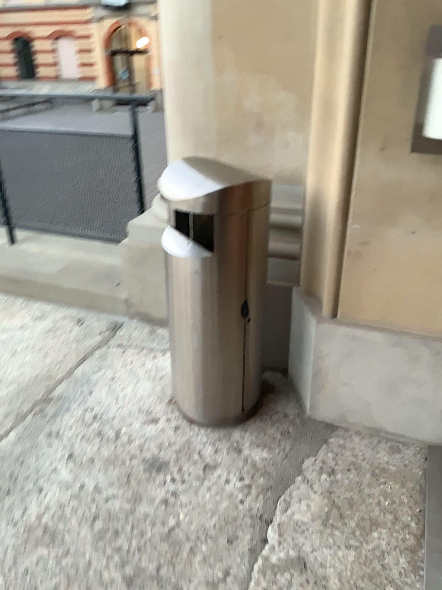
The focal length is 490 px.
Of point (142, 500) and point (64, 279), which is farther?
point (64, 279)

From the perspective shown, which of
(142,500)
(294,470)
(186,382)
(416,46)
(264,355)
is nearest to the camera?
(416,46)

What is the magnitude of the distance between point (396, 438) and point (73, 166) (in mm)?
2405

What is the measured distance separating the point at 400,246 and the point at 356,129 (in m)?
0.42

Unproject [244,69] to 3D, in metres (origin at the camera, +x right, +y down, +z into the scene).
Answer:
(0.10, -0.87, 1.95)

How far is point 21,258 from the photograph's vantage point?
3260 mm

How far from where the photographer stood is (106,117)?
112 inches

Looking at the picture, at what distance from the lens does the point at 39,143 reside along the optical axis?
3.10 meters

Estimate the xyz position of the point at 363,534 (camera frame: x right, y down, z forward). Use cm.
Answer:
(47, 80, 160)

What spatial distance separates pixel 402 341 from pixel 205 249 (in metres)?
0.79

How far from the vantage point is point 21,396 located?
2.23m

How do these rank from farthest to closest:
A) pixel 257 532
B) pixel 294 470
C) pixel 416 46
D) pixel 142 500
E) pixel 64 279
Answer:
1. pixel 64 279
2. pixel 294 470
3. pixel 142 500
4. pixel 257 532
5. pixel 416 46

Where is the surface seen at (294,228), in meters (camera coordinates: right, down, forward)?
(0.33, -0.26, 2.14)

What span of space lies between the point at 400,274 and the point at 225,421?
0.92 m

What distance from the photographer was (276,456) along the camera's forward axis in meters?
1.90

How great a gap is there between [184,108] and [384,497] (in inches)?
73.6

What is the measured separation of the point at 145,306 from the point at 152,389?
63cm

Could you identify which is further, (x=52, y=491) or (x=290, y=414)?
(x=290, y=414)

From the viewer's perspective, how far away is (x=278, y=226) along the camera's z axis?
6.97 ft

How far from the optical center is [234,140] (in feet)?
6.88

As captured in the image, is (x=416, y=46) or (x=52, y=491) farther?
(x=52, y=491)

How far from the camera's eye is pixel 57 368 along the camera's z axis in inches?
94.7

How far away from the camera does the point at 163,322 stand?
275 centimetres
